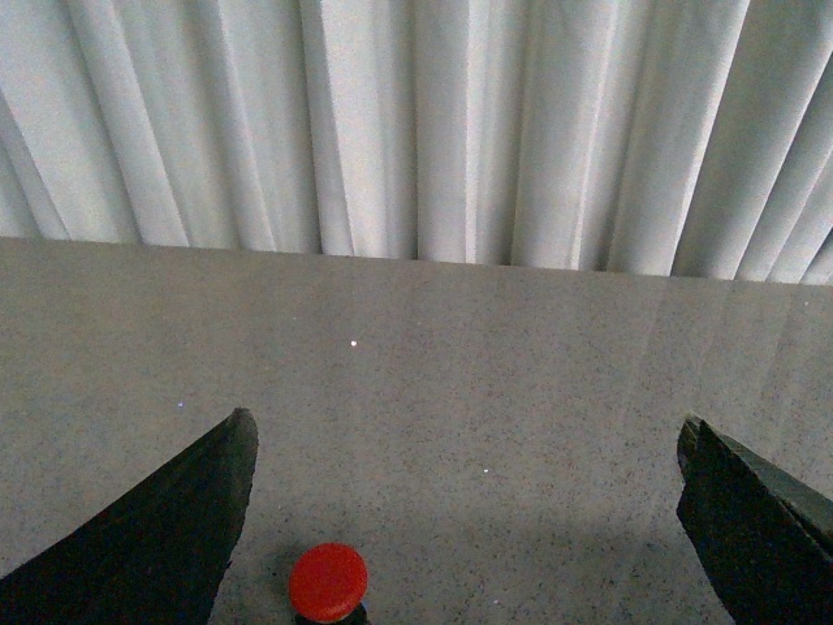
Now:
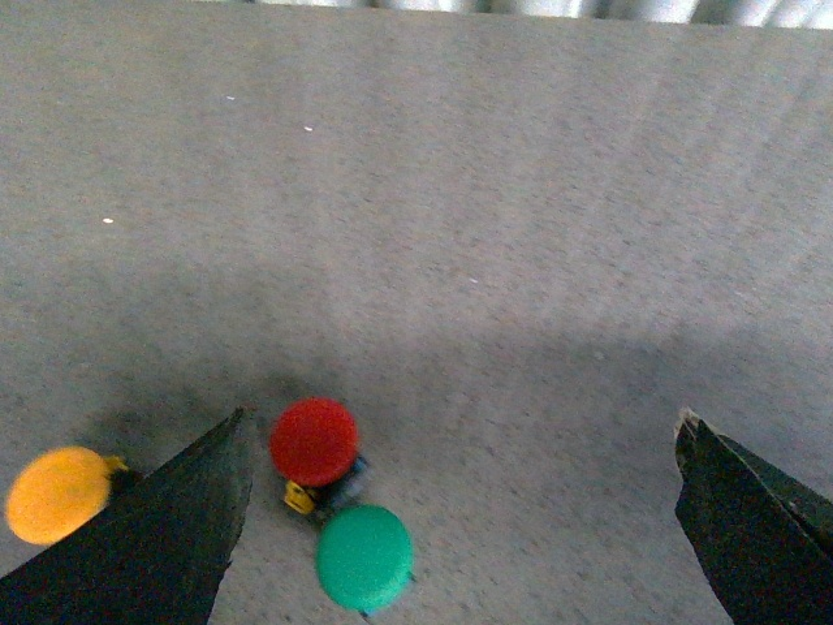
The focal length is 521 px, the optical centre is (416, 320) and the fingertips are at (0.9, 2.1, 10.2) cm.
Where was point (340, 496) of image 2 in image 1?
out of view
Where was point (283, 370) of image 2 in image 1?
[305, 539]
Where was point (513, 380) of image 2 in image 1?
[520, 564]
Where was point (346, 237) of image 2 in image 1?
[375, 428]
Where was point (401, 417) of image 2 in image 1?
[411, 592]
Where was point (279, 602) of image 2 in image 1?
out of view
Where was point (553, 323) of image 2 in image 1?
[560, 512]
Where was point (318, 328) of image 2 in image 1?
[342, 504]
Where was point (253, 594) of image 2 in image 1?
out of view
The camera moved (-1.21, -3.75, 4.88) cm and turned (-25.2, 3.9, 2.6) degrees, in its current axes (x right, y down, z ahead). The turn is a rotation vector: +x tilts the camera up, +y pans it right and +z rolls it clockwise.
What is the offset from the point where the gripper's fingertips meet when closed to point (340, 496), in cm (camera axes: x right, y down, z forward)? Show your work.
Match in image 1: out of view, so can't triangulate
Depth ≈ 22.3 cm
Right of the camera = (x - centre x) · depth / focal length = (340 - 416) · 22.3 / 521 = -3.3 cm
Down from the camera = (y - centre y) · depth / focal length = (496 - 320) · 22.3 / 521 = 7.5 cm
Offset = (right, down, depth) - fingertips = (-3.3, 7.5, 22.3) - (0.9, 2.1, 10.2) = (-4.2, 5.4, 12.1) cm
Would closing now pinch that exact spot? no
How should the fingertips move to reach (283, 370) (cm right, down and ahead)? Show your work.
Match in image 1: (305, 539)
Lens distortion: small
With the camera's turn undone = (305, 539) rotated by (25.2, -3.9, -2.6) degrees = (282, 305)
Disparity in y = 305 - 370 = -65 px
Pixels from centre = 305 - 320 = -15 px
Depth = (focal length · move down - pixels from centre · move ahead) / disparity = (521 · (-3.75) - (-15) · 4.88) / (-65) = (-1953.75 - (-73.2)) / (-65) = -1880.55 / (-65) = 28.9 cm
Right of the camera = (x - centre x) · depth / focal length = (283 - 416) · 28.9 / 521 = -7.4 cm
Down from the camera = (y - centre y) · depth / focal length = (370 - 320) · 28.9 / 521 = 2.8 cm
Offset = (right, down, depth) - fingertips = (-7.4, 2.8, 28.9) - (0.9, 2.1, 10.2) = (-8.3, 0.7, 18.7) cm
Would closing now pinch that exact spot? no
